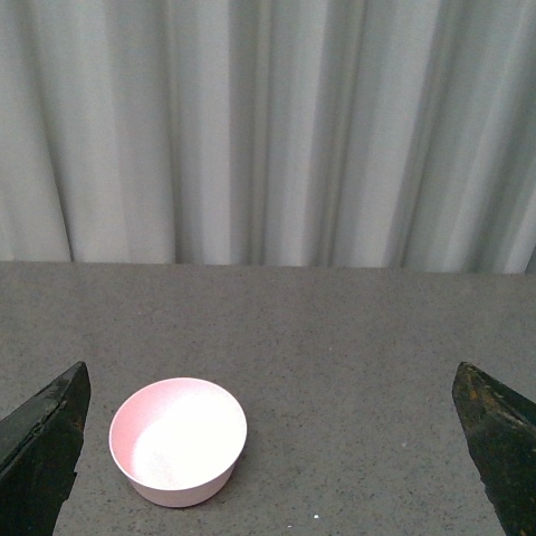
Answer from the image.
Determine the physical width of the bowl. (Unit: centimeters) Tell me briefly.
Close to 12.3 cm.
